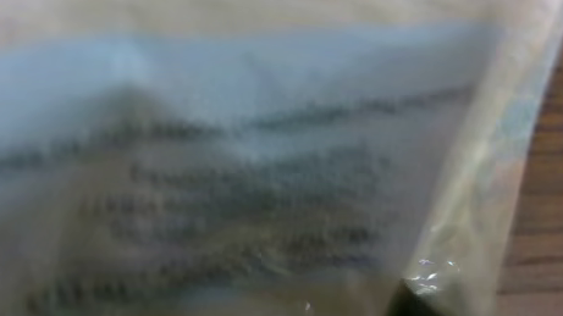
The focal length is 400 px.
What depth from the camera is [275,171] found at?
0.093 metres

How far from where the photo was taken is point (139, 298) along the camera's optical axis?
0.322ft

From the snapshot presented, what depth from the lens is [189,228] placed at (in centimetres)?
9.5

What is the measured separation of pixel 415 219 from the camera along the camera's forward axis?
0.098 metres

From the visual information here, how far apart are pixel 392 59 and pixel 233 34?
0.113 ft

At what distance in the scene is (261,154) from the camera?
9.2cm

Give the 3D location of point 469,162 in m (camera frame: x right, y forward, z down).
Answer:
(0.044, 0.094, 0.001)

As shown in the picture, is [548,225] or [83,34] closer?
[83,34]

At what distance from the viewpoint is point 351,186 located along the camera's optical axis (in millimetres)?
96

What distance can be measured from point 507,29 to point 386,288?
0.221 feet

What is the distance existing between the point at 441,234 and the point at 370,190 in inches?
0.85

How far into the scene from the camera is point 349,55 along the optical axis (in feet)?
0.282

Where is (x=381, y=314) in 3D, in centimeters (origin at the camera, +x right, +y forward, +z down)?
(2.6, 10.6, 4.1)

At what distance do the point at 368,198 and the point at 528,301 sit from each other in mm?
56

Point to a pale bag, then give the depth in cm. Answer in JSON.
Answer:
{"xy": [176, 159], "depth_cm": 9.0}

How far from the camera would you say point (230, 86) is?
0.086 metres
